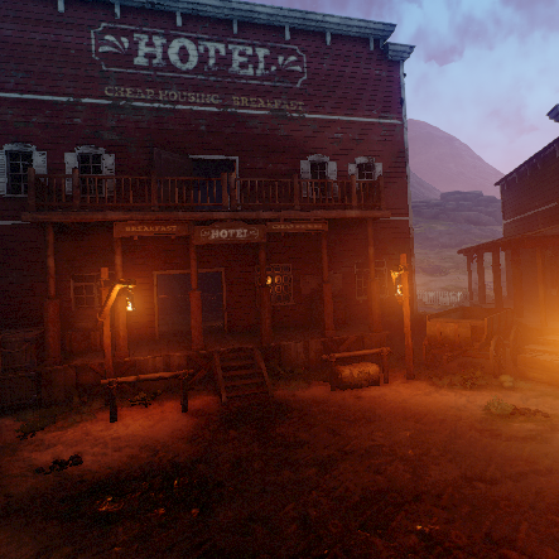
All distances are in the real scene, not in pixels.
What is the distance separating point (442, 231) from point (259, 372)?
48844mm

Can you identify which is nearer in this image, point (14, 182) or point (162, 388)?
point (162, 388)

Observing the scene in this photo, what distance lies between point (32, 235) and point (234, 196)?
6729 millimetres

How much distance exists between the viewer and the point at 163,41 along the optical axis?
13840 mm

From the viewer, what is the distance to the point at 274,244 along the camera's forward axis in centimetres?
1496

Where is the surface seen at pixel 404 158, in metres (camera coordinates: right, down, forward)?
(5.21, -5.05, 16.39)

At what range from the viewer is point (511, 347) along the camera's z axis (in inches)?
446

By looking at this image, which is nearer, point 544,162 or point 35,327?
point 35,327

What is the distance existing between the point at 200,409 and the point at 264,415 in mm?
1657

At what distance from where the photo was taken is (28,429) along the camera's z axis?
8.82 m

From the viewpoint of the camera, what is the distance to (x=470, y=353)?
10919mm

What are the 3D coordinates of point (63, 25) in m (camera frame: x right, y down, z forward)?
(-7.04, -8.32, 13.01)

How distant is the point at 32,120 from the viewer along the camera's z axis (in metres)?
12.8

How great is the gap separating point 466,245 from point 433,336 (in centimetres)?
4499

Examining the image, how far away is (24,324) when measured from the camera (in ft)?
42.2

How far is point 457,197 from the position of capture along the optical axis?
66506mm

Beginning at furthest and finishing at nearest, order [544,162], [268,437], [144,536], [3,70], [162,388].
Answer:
[544,162] → [3,70] → [162,388] → [268,437] → [144,536]

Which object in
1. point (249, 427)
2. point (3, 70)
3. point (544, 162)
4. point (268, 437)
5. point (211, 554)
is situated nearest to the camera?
point (211, 554)

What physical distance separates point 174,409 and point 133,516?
13.5 feet

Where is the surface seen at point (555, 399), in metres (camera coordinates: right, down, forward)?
(6.03, 2.59, 8.77)

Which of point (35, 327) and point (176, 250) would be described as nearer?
point (35, 327)

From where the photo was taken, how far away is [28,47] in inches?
502

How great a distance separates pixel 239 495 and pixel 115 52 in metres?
14.0
